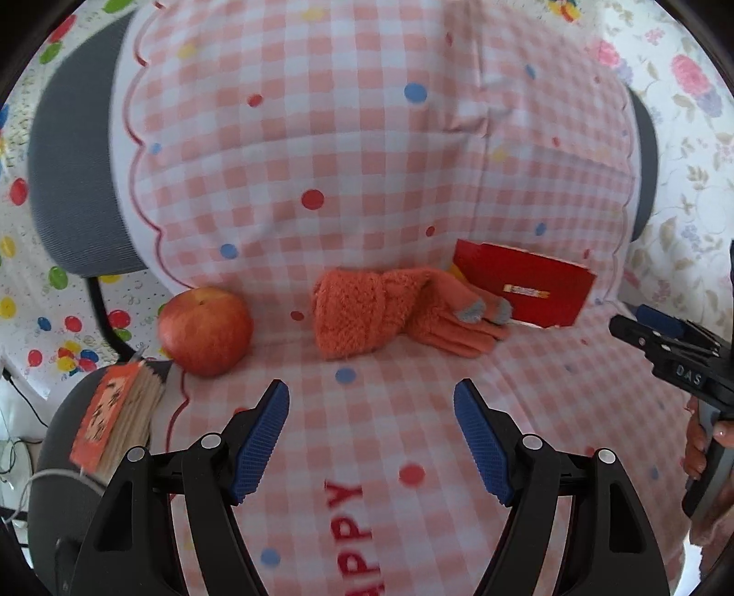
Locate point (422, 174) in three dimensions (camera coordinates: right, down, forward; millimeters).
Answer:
(36, -96, 177)

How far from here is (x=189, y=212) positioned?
164 mm

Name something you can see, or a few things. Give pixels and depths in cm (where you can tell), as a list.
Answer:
- pink checked cloth (367, 151): 15.8 cm
- grey chair (74, 184)
- round red apple (207, 330): 18.3 cm
- flat red card packet (528, 284): 24.0 cm
- fluffy orange knitted glove (390, 312): 22.5 cm
- small orange-covered paper booklet (115, 422)

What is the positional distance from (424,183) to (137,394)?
0.877 ft

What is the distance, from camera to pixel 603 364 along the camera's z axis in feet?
0.745

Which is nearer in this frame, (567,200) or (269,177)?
(269,177)

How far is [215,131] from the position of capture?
0.135 meters

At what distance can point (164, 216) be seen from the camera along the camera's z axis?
16.0 cm

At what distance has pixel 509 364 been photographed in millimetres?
218

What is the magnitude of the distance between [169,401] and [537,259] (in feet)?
1.128

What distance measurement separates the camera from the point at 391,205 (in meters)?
0.186

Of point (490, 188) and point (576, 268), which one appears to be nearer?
point (490, 188)

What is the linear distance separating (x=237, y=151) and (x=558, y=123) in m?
0.274

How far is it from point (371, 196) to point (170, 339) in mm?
181

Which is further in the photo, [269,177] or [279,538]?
[269,177]

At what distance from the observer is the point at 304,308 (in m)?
0.247

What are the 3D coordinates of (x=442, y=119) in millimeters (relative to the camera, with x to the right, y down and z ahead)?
(50, -131, 155)

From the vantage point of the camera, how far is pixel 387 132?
0.498 feet
